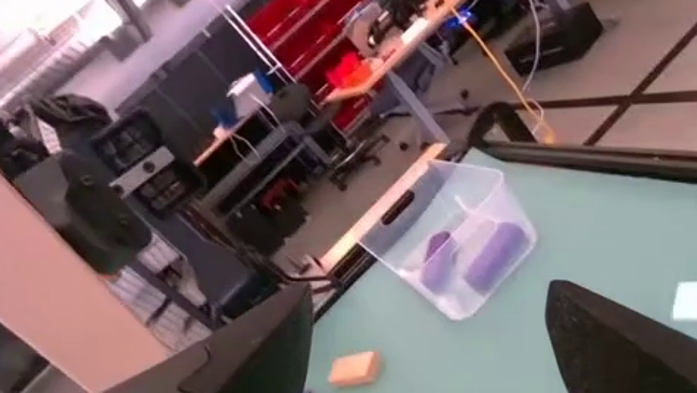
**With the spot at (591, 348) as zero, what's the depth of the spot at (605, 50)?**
about 245 cm

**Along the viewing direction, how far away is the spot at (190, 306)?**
about 262 cm

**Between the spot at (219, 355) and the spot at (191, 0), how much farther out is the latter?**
about 394 cm

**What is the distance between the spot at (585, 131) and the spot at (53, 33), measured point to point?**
about 383 cm

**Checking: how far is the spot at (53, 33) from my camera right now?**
about 380 cm

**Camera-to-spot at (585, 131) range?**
about 210 cm

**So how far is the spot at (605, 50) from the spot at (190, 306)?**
about 266 cm

